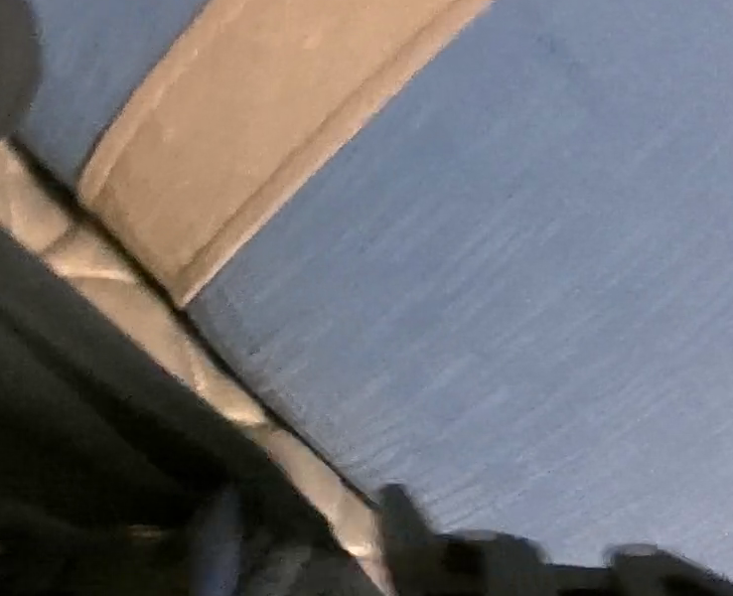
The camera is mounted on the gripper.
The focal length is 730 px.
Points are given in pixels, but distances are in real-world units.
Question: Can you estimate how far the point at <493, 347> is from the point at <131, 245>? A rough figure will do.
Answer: 4 inches

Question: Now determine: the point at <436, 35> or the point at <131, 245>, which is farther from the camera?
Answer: the point at <131, 245>

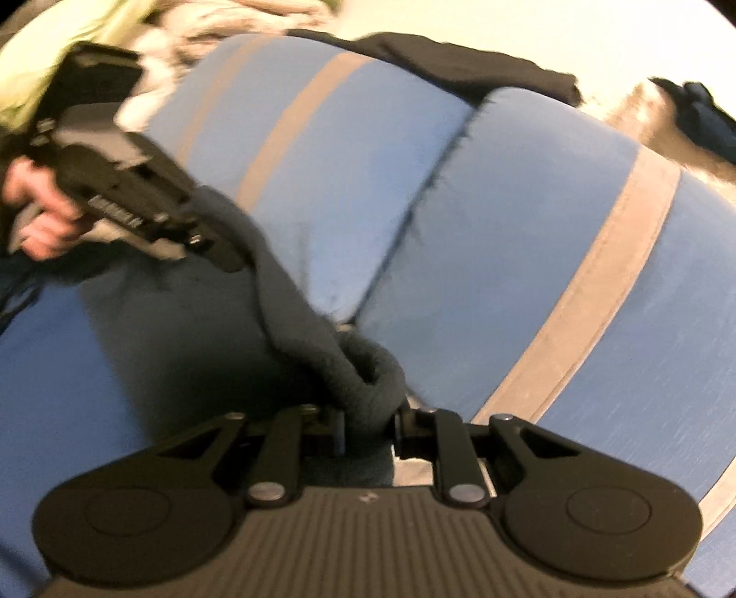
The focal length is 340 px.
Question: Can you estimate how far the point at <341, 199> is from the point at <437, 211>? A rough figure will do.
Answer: 4 inches

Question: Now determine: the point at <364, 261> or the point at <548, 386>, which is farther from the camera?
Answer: the point at <364, 261>

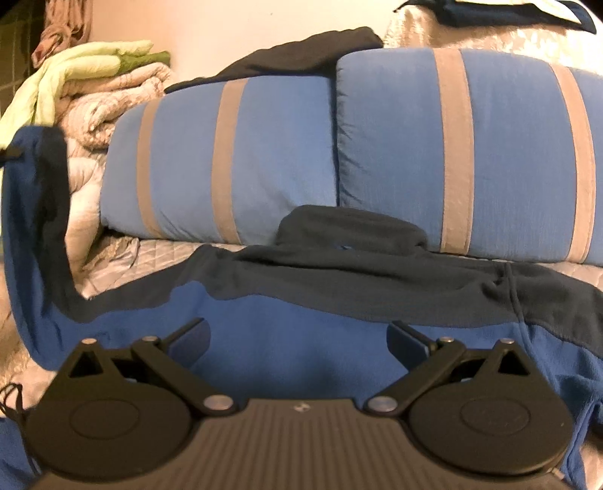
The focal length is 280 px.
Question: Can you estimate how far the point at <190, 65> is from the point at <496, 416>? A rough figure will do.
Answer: 41 inches

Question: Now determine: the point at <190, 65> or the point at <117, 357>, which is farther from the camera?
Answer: the point at <190, 65>

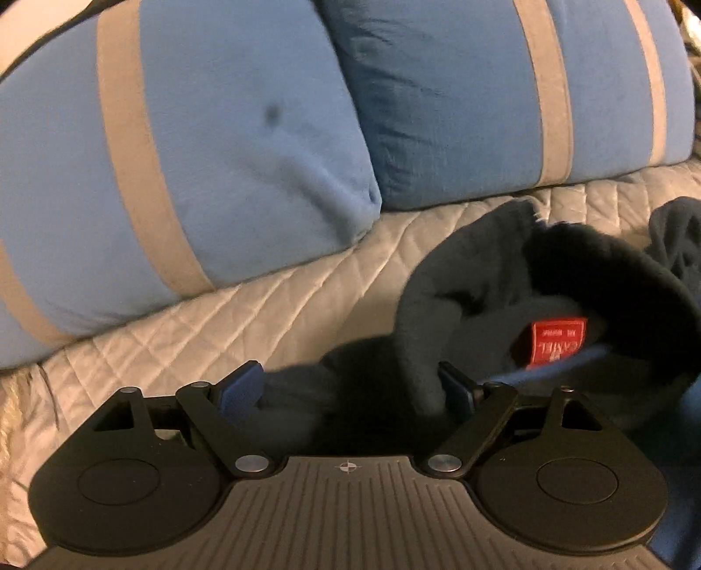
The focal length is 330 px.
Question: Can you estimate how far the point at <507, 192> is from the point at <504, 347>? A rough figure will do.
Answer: 8 inches

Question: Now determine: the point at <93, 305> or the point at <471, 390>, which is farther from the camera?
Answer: the point at <93, 305>

